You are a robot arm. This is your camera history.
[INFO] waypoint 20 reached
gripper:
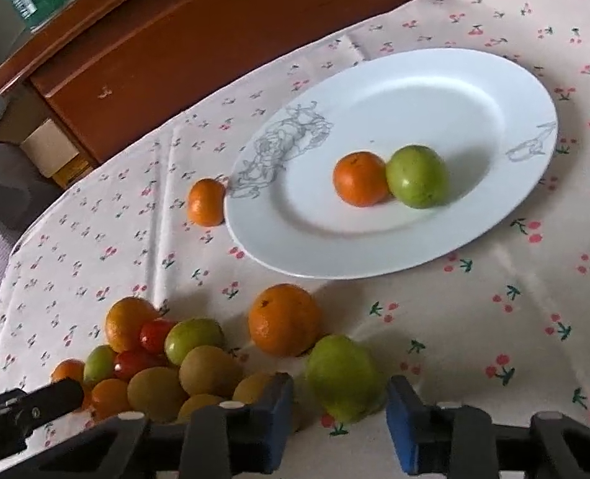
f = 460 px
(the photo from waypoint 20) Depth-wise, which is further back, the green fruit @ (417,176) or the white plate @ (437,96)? The white plate
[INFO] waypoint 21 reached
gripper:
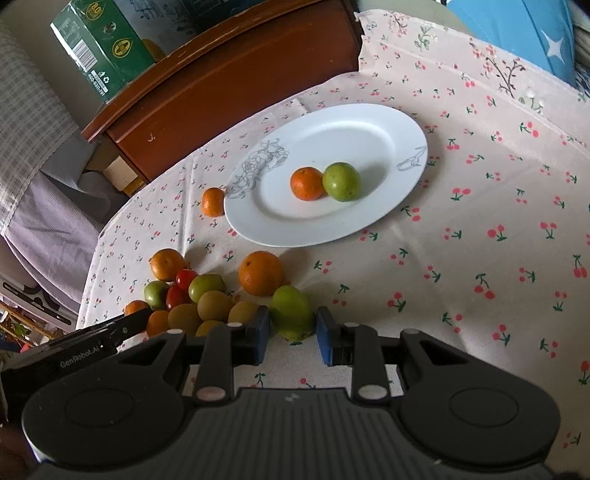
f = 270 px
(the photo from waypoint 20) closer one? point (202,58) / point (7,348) Point (7,348)
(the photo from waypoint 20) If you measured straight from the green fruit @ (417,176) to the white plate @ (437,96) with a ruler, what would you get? Roughly 105 mm
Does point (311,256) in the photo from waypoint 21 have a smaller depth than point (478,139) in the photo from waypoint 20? Yep
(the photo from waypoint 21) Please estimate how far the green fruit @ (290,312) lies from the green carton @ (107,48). Roughly 424 mm
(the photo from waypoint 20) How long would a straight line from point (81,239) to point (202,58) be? Roughly 203 mm
